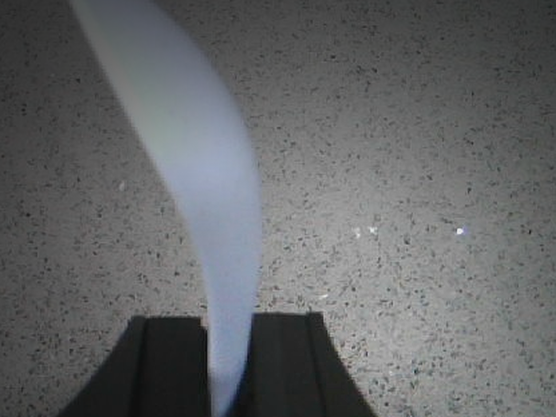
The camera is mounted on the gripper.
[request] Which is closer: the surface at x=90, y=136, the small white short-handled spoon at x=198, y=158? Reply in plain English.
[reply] Of the surface at x=90, y=136 and the small white short-handled spoon at x=198, y=158, the shallower in depth is the small white short-handled spoon at x=198, y=158.
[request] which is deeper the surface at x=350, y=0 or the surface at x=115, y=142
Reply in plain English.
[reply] Comparing the surface at x=115, y=142 and the surface at x=350, y=0, the more distant object is the surface at x=350, y=0.
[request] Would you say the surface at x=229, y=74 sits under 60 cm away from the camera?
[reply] Yes
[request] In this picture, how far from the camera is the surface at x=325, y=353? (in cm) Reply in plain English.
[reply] Measured from the camera, the surface at x=325, y=353 is 10 cm away.
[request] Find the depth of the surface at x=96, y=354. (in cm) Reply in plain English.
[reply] From the lens, the surface at x=96, y=354 is about 30 cm away.
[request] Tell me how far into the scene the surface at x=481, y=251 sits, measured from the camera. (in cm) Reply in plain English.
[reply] The z-distance from the camera to the surface at x=481, y=251 is 34 cm.
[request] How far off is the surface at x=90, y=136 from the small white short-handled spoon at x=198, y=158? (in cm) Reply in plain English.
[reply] Going straight from the small white short-handled spoon at x=198, y=158 to the surface at x=90, y=136 covers 27 cm.
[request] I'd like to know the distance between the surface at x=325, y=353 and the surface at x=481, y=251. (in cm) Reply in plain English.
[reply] Measured point to point, the surface at x=325, y=353 and the surface at x=481, y=251 are 26 cm apart.
